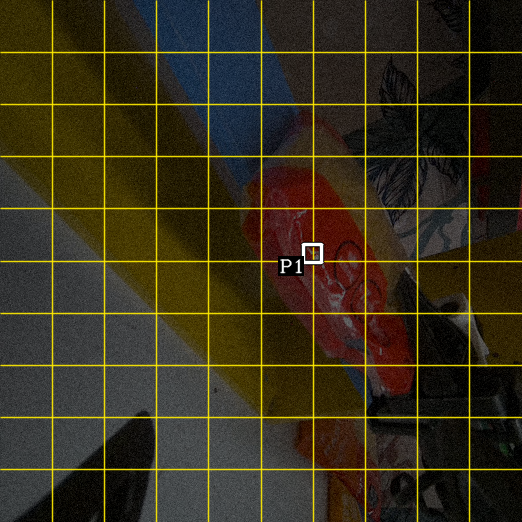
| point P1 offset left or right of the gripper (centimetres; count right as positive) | 1.0 |
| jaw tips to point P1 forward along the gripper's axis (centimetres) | 6.3 |
